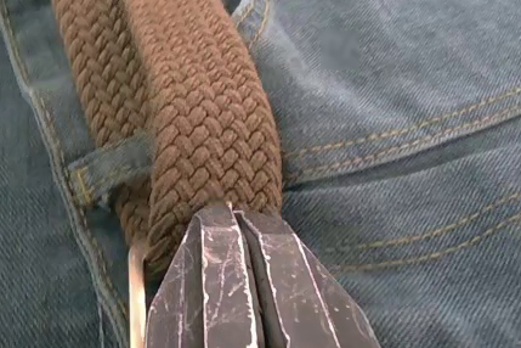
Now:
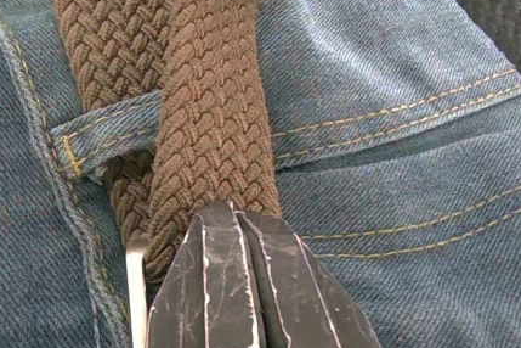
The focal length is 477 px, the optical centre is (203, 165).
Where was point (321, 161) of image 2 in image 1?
[310, 182]
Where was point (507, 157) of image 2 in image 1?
[498, 170]
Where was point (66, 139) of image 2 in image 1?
[78, 172]
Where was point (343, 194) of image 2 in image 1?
[332, 210]
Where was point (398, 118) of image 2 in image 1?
[389, 142]
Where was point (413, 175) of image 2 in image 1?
[403, 193]
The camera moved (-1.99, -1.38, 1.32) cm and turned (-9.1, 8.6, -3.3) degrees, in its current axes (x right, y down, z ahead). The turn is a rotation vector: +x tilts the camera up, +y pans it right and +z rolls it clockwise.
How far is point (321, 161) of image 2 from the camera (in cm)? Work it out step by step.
Match in image 1: (310, 182)
Lens distortion: small
Corrected for the turn = (310, 182) rotated by (9.1, -8.6, 3.3) degrees = (238, 110)
Disparity in x = 238 - 321 = -83 px
Pixels from centre = 238 - 203 = 35 px
Depth = (focal length * move right - pixels from centre * move ahead) / disparity = (477 * (-1.99) - 35 * 1.32) / (-83) = (-949.23 - 46.2) / (-83) = -995.43 / (-83) = 12.0 cm
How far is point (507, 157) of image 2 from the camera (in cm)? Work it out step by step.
Match in image 1: (498, 170)
Lens distortion: small
Corrected for the turn = (498, 170) rotated by (9.1, -8.6, 3.3) degrees = (410, 110)
Disparity in x = 410 - 507 = -97 px
Pixels from centre = 410 - 203 = 207 px
Depth = (focal length * move right - pixels from centre * move ahead) / disparity = (477 * (-1.99) - 207 * 1.32) / (-97) = (-949.23 - 273.24) / (-97) = -1222.47 / (-97) = 12.6 cm
